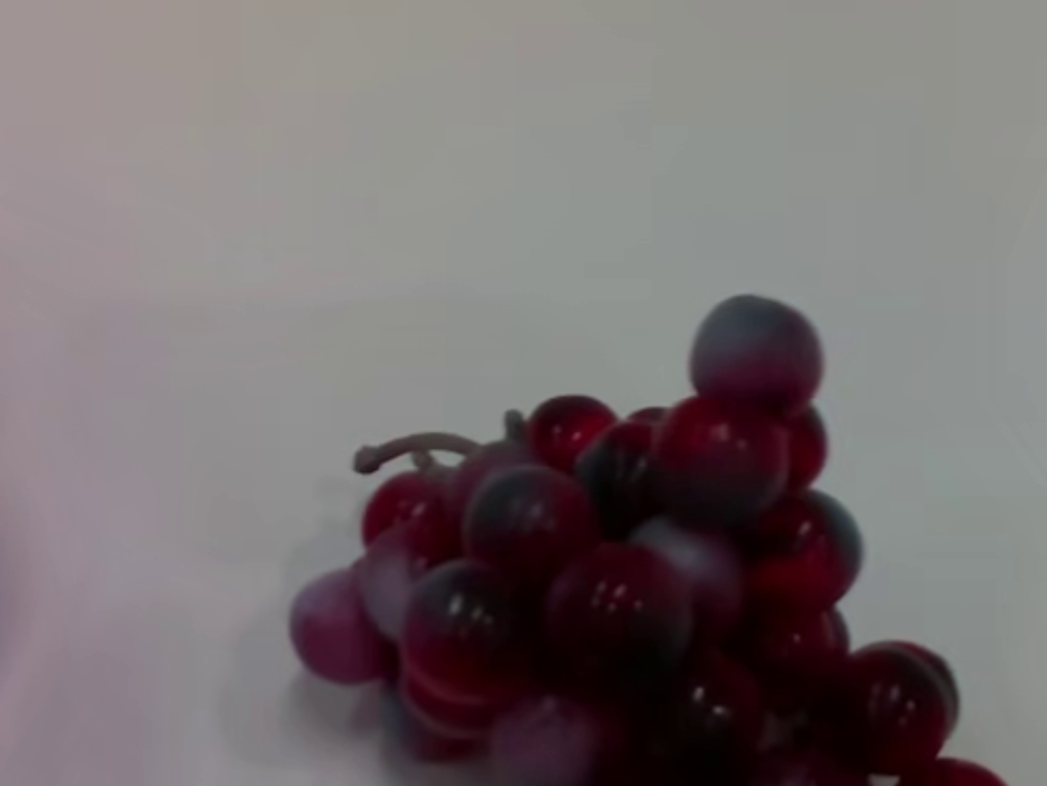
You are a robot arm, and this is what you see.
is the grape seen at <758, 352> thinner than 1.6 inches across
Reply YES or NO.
YES.
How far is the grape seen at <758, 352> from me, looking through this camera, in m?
0.181 meters.
